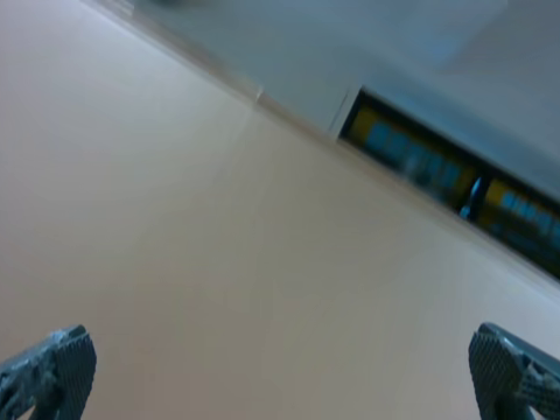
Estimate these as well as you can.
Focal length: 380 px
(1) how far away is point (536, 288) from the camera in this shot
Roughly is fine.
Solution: 82 cm
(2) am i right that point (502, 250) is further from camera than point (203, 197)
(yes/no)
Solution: yes
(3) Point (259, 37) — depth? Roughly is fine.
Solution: 121 cm
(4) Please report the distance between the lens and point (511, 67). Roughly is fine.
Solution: 109 cm
